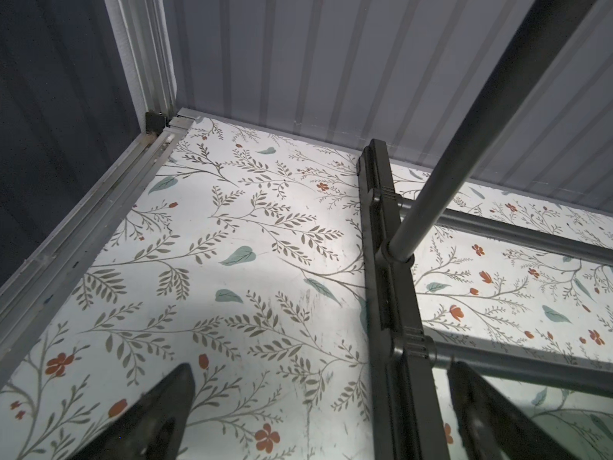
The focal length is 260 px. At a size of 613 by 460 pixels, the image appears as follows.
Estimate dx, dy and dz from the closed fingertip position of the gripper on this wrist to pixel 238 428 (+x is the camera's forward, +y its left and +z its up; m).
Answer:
(0.070, 0.048, -0.067)

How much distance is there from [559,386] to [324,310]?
0.199 m

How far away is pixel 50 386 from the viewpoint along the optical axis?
163mm

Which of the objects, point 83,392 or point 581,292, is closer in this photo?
point 83,392

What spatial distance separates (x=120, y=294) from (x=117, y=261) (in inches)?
1.17

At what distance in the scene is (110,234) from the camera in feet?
0.765

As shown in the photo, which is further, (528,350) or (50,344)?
(528,350)

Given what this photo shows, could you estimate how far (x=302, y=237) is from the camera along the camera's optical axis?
27.0 cm

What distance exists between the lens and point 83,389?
6.49 inches

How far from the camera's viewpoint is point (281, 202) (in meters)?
0.298

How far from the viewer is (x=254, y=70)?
0.373 metres

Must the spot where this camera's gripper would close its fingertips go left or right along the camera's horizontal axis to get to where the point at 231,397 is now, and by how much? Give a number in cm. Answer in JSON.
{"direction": "left", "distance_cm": 5.5}

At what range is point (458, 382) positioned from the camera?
0.281ft

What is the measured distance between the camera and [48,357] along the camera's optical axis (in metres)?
0.172

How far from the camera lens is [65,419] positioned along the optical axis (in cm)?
15.5

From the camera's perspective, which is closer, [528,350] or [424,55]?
[528,350]

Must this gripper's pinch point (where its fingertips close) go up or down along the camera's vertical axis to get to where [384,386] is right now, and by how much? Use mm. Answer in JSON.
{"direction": "down", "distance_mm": 51}

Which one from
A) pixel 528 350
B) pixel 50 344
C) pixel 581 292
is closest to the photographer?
pixel 50 344

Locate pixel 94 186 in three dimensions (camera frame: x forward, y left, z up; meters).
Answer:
(0.317, 0.248, 0.048)

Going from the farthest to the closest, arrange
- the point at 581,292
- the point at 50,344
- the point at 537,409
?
the point at 581,292
the point at 537,409
the point at 50,344

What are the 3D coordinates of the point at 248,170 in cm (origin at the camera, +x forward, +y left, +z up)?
(32.0, 7.0, 6.8)

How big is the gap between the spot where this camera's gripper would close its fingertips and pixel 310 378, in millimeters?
107

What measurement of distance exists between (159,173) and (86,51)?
0.136 meters

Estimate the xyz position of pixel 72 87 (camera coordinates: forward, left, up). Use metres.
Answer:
(0.271, 0.233, 0.134)

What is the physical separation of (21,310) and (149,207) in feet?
0.361

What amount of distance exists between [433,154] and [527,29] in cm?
35.2

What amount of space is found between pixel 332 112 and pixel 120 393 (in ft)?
1.285
